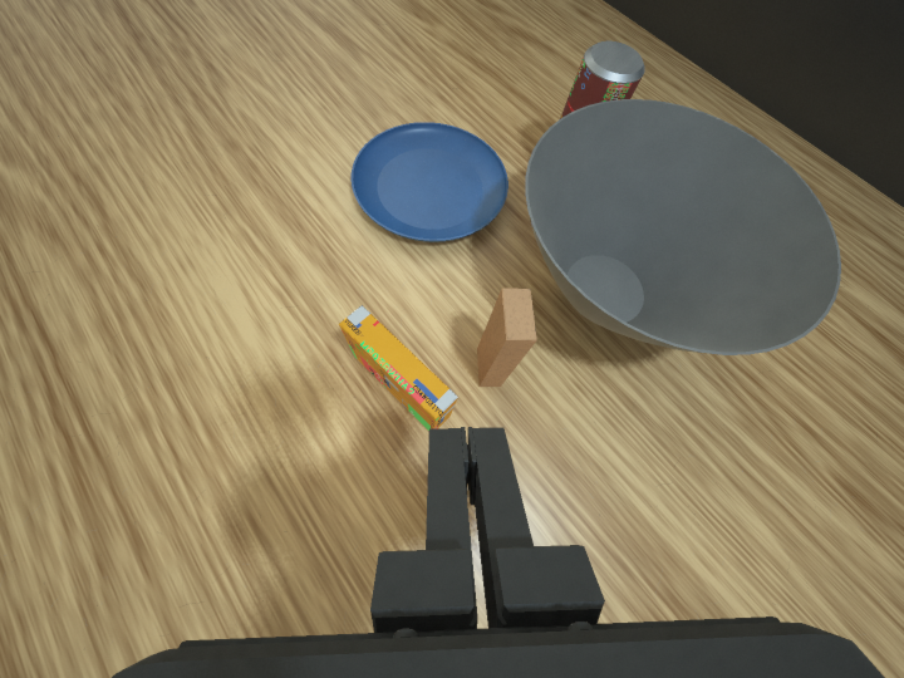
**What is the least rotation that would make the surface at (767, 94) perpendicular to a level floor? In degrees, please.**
about 0 deg

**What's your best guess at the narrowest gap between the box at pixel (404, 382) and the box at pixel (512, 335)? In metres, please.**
about 0.04m

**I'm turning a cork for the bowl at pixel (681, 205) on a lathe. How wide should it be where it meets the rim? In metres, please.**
about 0.23m

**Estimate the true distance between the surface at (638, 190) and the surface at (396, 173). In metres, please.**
about 0.26m

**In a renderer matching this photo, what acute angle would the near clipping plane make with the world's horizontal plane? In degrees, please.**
about 23 deg

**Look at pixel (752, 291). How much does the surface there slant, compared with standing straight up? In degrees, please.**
about 31 deg

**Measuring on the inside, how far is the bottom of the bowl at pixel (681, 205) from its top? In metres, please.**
about 0.12m

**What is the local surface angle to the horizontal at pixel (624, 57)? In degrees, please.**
about 0 deg

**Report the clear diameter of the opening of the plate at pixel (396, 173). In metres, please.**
about 0.17m

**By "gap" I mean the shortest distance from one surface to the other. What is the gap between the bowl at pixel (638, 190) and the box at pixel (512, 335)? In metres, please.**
about 0.02m

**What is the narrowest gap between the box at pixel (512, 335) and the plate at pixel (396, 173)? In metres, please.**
about 0.11m

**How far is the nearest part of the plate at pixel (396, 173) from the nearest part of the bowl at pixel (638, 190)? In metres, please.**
about 0.07m

